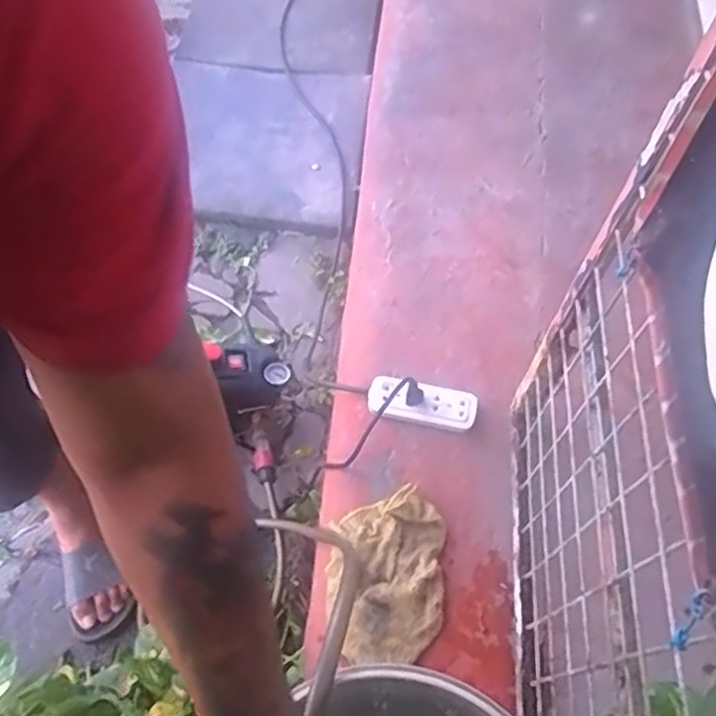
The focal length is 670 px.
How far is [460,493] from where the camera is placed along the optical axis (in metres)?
0.945

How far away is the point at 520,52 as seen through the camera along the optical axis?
4.636 ft

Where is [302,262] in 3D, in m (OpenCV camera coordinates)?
(-0.117, -0.204, 1.427)

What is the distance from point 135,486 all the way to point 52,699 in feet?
1.474

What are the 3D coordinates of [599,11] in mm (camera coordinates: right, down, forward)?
(526, -756, 1464)

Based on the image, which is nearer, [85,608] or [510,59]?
[85,608]

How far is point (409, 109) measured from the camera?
1.392 m

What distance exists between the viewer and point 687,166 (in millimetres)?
460

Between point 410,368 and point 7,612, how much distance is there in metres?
0.737

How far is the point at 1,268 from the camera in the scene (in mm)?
260

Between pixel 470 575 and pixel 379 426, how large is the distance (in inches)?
9.55

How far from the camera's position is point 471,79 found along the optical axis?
1357 mm

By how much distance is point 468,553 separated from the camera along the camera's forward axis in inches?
35.53

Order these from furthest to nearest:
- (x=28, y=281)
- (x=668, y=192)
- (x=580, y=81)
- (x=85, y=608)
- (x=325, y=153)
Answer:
(x=325, y=153) > (x=580, y=81) > (x=85, y=608) > (x=668, y=192) > (x=28, y=281)

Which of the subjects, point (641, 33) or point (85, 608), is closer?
point (85, 608)

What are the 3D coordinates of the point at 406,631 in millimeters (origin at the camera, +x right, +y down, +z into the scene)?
(61, 345, 845)

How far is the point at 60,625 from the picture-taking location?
1032 millimetres

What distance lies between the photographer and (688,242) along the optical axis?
0.473 metres

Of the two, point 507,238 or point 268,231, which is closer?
point 507,238

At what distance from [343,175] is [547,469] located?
0.939 m

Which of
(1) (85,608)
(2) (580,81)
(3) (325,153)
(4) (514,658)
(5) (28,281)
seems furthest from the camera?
(3) (325,153)

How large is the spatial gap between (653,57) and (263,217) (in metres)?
0.867

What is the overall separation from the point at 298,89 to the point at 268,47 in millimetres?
187
